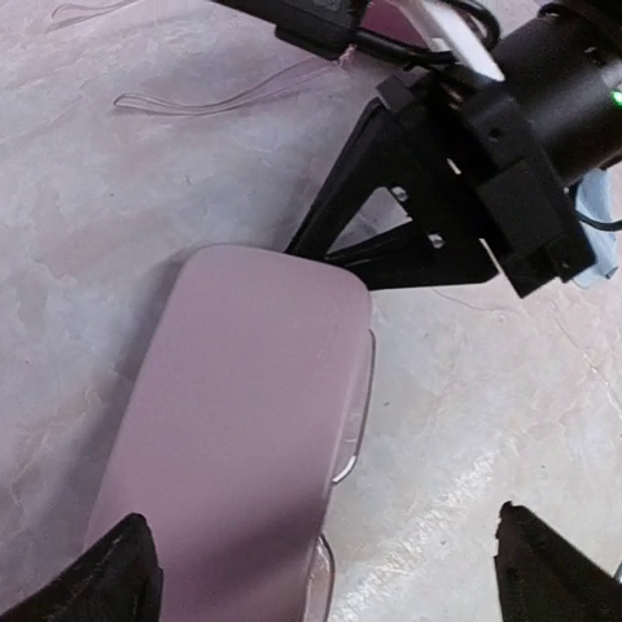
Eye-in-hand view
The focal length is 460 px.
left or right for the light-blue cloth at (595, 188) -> right
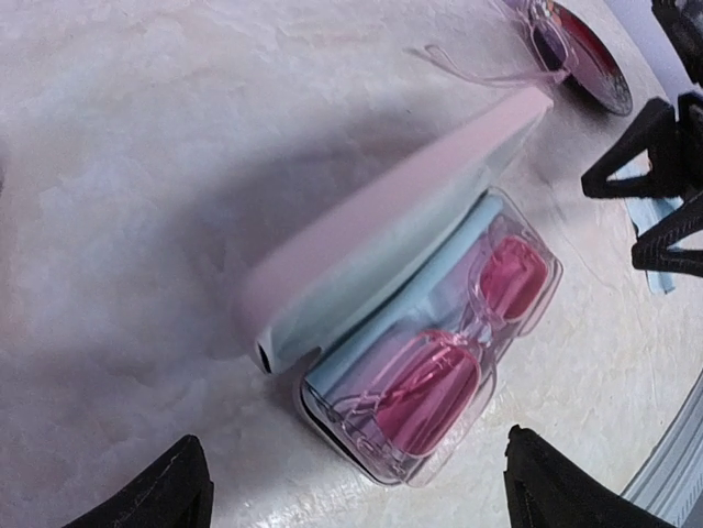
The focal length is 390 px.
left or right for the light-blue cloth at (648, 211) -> right
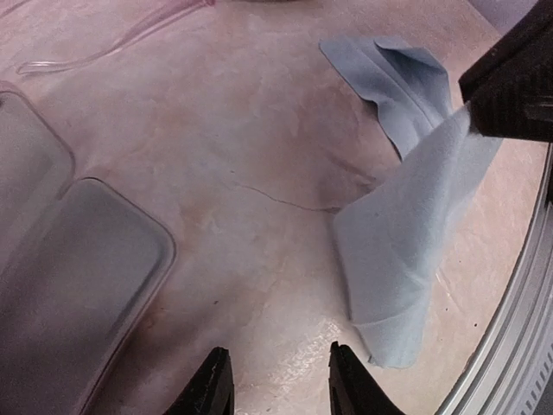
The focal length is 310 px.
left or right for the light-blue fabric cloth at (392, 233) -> right
